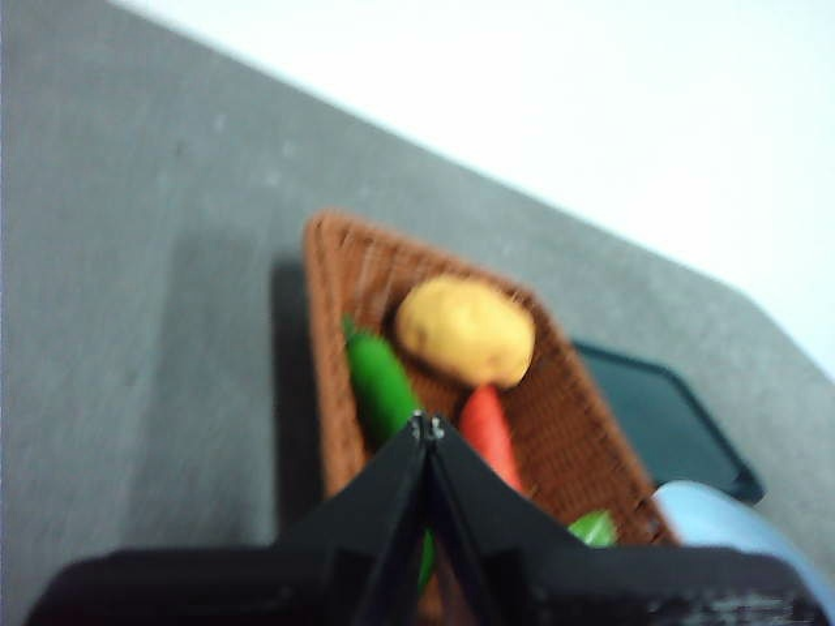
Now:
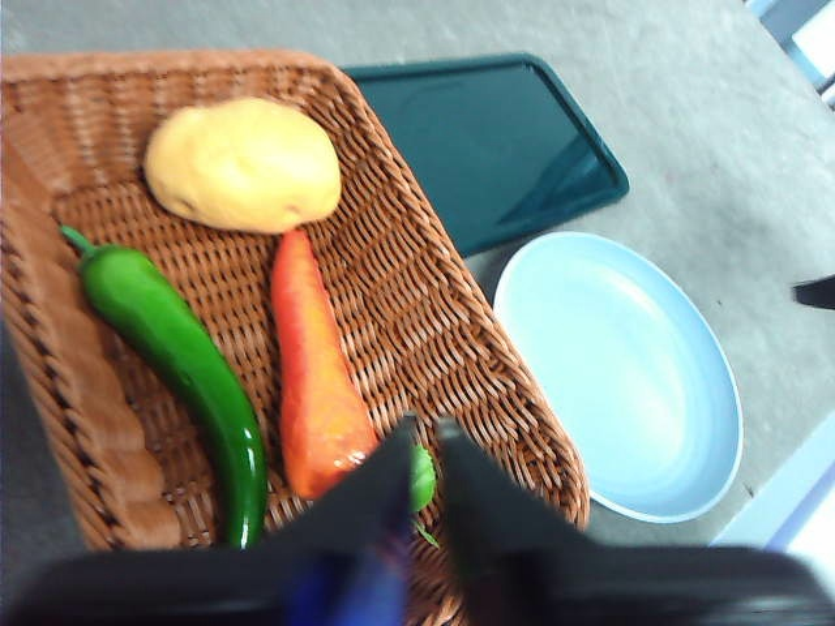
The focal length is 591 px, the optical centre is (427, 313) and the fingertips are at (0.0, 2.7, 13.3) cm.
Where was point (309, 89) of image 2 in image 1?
[517, 300]
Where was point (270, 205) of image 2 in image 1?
[481, 350]
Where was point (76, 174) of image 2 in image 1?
[346, 305]
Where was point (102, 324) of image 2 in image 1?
[348, 384]
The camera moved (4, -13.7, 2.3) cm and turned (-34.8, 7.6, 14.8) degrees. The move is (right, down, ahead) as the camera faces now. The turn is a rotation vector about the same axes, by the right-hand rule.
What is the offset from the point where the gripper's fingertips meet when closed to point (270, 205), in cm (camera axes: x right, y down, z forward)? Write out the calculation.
Match in image 1: (481, 350)
Lens distortion: small
Without the rotation = (481, 350) rotated by (34.8, -7.6, -14.8) degrees = (359, -48)
Disparity in y = -48 - 205 = -253 px
Pixels from centre = -48 - 313 = -361 px
Depth = (focal length * move down - pixels from centre * move ahead) / disparity = (591 * (-13.7) - (-361) * 2.3) / (-253) = (-8096.7 - (-830.3)) / (-253) = -7266.4 / (-253) = 28.7 cm
Right of the camera = (x - centre x) * depth / focal length = (270 - 427) * 28.7 / 591 = -7.6 cm
Down from the camera = (y - centre y) * depth / focal length = (205 - 313) * 28.7 / 591 = -5.2 cm
From the fingertips = (right, down, depth) - fingertips = (-7.6, -5.2, 28.7) - (0.0, 2.7, 13.3) = (-7.6, -7.9, 15.4) cm
Is that point where the fingertips would close? no
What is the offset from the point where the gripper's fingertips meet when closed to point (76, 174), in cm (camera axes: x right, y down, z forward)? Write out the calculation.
Match in image 1: (346, 305)
Lens distortion: small
Without the rotation = (346, 305) rotated by (34.8, -7.6, -14.8) degrees = (181, -70)
Disparity in y = -70 - 174 = -244 px
Pixels from centre = -70 - 313 = -383 px
Depth = (focal length * move down - pixels from centre * move ahead) / disparity = (591 * (-13.7) - (-383) * 2.3) / (-244) = (-8096.7 - (-880.9)) / (-244) = -7215.8 / (-244) = 29.6 cm
Right of the camera ~ -17.4 cm
Down from the camera ~ -6.9 cm
From the fingertips = (right, down, depth) - fingertips = (-17.4, -6.9, 29.6) - (0.0, 2.7, 13.3) = (-17.4, -9.6, 16.3) cm
Is that point where the fingertips would close? no
